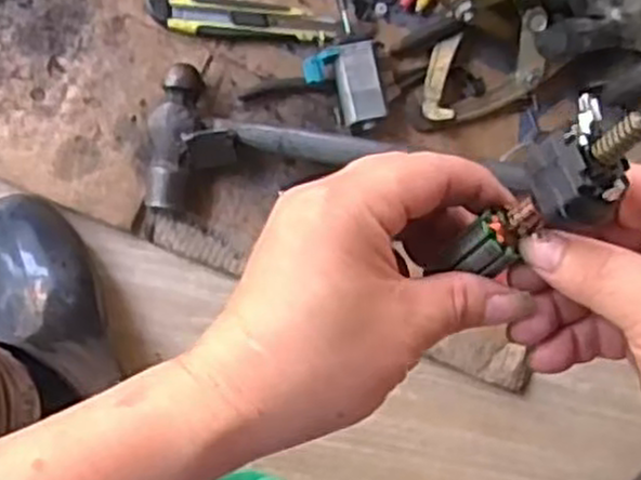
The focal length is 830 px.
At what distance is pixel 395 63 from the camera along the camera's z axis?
28.59 inches

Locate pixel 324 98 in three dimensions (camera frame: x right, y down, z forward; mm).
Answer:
(5, -124, 723)

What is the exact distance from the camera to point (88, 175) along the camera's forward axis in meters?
0.707

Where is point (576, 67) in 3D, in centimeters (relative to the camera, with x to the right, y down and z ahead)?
(22.8, -15.3, 71.8)

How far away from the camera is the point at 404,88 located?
28.55 inches

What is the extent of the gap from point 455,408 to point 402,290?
45.4 centimetres

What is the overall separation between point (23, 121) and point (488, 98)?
0.400 metres

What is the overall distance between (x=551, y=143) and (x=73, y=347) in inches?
17.30

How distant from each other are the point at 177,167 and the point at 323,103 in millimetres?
140

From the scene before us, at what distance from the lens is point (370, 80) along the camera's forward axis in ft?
2.253

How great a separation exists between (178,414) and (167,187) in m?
0.437

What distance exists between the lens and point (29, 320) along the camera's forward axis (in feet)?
2.119

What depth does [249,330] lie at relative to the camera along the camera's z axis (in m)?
0.275

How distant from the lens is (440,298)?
0.297m

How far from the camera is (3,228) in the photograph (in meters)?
0.676

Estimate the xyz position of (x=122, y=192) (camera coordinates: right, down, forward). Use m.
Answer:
(-0.166, -0.040, 0.709)

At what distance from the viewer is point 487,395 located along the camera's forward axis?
2.348 ft
